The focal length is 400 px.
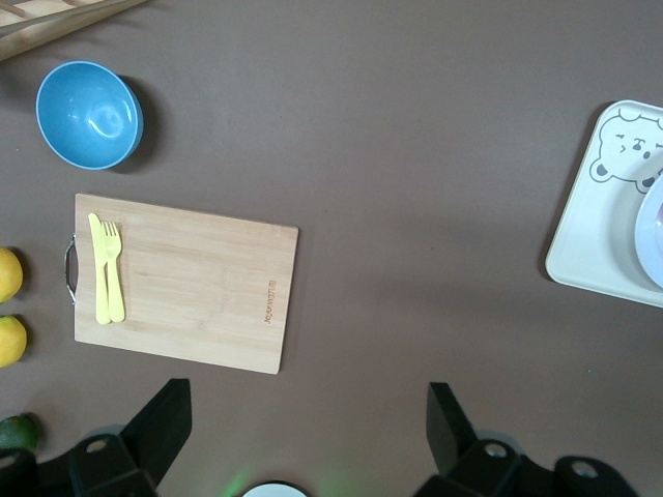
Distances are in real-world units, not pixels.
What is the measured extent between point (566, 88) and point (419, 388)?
49.3 cm

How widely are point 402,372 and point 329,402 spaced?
129 millimetres

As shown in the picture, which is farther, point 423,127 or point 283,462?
point 283,462

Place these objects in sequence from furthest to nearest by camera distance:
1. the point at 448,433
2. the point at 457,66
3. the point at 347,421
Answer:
the point at 347,421 > the point at 457,66 > the point at 448,433

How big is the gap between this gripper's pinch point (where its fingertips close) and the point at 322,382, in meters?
0.509

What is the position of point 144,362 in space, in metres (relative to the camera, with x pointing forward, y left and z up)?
(0.653, 0.311, -0.180)

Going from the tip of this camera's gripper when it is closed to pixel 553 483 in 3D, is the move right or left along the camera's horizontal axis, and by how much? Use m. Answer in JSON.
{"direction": "right", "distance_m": 0.065}

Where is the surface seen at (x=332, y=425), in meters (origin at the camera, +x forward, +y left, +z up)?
(0.668, 0.005, -0.287)

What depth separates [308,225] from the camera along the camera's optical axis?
59.7 centimetres

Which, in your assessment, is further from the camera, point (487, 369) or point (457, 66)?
point (487, 369)

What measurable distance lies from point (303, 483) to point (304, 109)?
0.617 metres

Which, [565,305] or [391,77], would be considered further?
[565,305]

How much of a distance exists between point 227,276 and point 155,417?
49.3 cm

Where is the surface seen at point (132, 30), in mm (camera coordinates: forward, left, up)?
(546, 278, 306)

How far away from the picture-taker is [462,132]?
56.4cm

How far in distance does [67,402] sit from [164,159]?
449mm

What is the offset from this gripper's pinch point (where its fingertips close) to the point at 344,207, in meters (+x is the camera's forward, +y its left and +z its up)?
(0.427, -0.025, 0.129)

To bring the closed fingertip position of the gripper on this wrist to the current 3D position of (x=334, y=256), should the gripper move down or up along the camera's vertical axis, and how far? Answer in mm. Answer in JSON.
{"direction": "up", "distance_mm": 57}

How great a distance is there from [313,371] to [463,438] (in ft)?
1.821

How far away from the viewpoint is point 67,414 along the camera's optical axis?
2.229ft

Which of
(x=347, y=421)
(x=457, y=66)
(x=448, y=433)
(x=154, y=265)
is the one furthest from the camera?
(x=347, y=421)

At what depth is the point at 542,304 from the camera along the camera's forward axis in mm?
614

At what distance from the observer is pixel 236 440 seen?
679 millimetres

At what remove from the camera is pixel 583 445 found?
2.163ft

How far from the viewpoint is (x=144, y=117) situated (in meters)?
0.570

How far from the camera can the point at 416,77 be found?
549 mm

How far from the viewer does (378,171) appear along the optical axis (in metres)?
0.579
